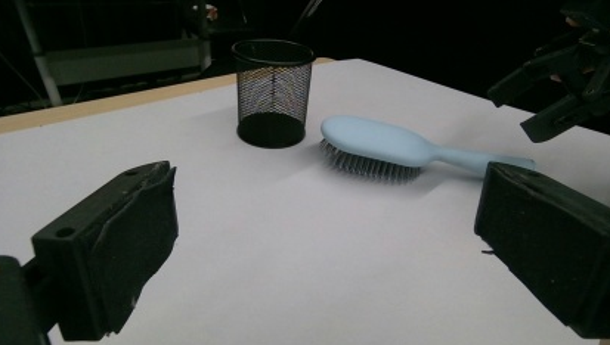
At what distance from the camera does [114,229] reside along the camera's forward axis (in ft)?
0.206

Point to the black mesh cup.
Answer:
[273,90]

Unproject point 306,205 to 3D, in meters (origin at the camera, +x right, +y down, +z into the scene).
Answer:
(0.001, 0.030, 0.290)

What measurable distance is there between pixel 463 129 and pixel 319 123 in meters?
0.210

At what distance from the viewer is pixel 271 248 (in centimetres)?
24.4

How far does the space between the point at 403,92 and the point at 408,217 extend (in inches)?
13.60

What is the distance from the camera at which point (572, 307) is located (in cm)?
6.7

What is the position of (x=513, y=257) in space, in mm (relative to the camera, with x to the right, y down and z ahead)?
(54, 22, 82)

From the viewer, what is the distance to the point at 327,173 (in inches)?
13.16

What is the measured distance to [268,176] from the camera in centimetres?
32.2

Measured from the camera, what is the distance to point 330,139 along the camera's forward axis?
32.5 cm

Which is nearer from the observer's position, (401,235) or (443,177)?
(401,235)

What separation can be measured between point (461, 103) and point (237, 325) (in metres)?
0.515

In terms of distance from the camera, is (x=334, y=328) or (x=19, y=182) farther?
(x=19, y=182)

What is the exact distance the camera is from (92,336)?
2.41 inches

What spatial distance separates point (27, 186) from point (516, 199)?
35.3cm

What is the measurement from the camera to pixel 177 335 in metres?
0.184

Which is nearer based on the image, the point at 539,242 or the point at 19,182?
the point at 539,242
